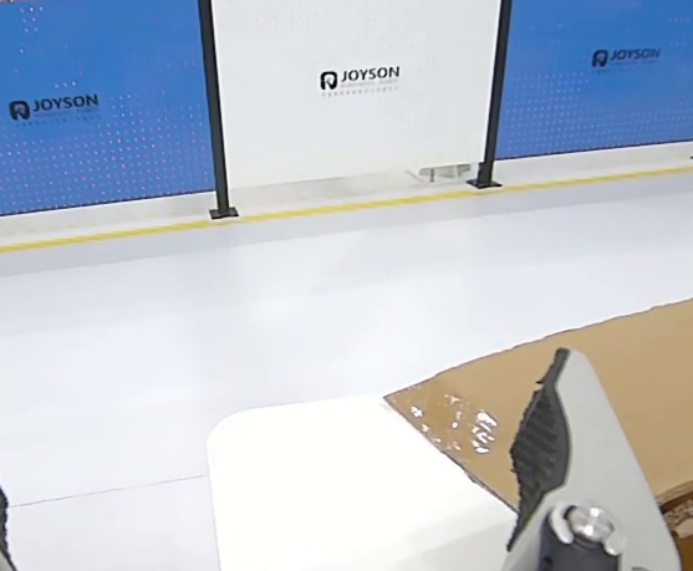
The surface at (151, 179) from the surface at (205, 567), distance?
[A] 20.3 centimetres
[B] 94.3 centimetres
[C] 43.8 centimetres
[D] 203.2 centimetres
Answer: D
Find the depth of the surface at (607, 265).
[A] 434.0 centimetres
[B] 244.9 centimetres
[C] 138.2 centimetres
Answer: B
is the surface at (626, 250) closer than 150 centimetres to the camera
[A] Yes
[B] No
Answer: B
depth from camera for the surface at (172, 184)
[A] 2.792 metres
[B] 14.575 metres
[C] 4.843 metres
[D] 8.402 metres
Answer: A
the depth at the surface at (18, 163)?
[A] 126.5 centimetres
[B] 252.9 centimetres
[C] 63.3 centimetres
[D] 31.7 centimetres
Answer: B
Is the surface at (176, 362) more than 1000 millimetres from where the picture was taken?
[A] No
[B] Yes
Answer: B
